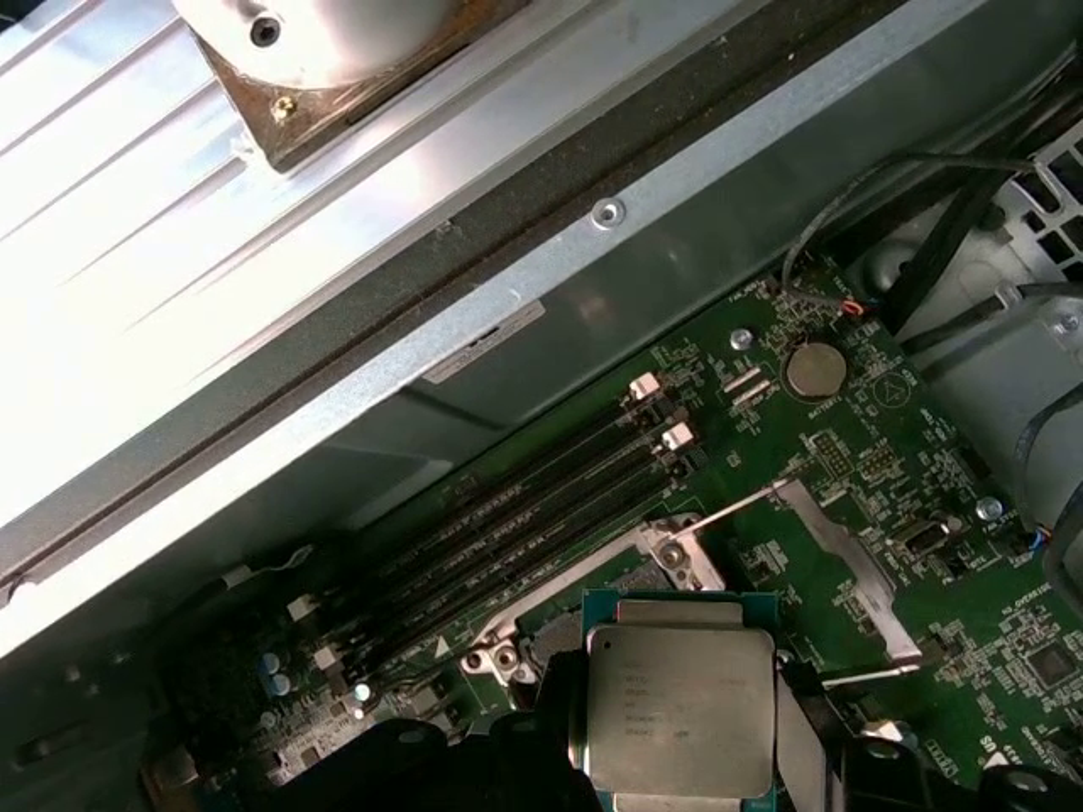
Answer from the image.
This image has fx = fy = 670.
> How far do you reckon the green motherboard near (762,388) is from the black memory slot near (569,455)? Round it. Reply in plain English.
They're about 7 cm apart.
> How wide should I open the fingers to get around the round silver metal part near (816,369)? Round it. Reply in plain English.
Somewhere near 2 cm.
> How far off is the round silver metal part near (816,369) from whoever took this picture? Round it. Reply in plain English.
Around 23 cm.
